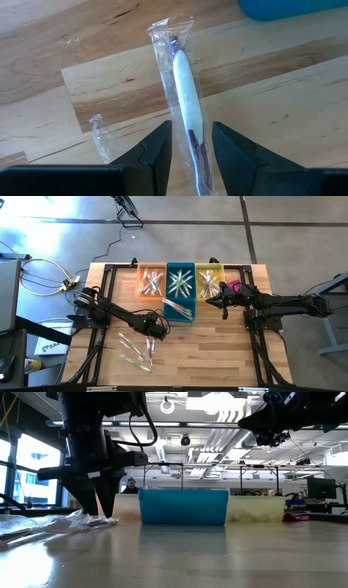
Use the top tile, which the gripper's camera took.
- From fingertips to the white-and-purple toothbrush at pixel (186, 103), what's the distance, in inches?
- 0.7 inches
